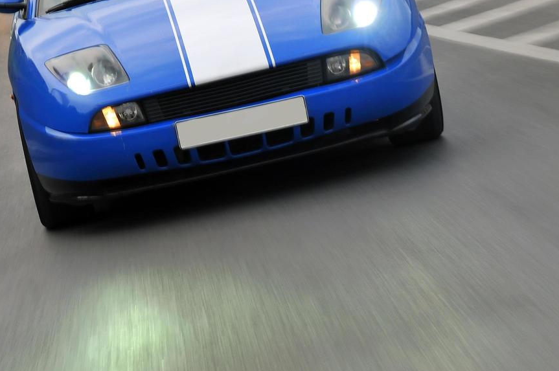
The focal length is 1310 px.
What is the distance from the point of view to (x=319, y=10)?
18.1ft

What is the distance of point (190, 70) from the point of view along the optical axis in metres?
5.27

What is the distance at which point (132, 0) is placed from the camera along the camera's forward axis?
19.5 feet

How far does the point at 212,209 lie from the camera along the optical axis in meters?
5.66

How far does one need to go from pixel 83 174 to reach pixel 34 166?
1.10 feet

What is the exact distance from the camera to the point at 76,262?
17.2 feet

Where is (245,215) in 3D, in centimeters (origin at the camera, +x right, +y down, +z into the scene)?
(-14, 12, 542)

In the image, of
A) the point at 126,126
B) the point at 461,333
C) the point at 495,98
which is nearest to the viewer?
the point at 461,333

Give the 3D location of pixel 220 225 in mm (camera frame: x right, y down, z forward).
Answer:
(-239, 163, 5347)

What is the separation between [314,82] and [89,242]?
117 cm

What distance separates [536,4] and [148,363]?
736 centimetres

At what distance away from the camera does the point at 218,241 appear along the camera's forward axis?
511 centimetres

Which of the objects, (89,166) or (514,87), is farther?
(514,87)

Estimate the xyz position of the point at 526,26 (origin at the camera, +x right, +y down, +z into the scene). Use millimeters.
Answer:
(1812, -1163, 9513)

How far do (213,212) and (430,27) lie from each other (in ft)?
18.0

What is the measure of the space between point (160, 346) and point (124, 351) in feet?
0.38

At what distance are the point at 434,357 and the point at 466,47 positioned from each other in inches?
233

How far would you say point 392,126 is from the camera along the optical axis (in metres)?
5.55

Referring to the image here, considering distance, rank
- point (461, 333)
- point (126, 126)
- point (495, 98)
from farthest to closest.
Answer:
point (495, 98)
point (126, 126)
point (461, 333)

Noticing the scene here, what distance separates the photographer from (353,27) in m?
5.43

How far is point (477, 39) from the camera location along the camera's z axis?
30.9 ft

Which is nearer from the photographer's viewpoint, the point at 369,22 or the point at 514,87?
the point at 369,22

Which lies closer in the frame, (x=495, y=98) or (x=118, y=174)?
(x=118, y=174)
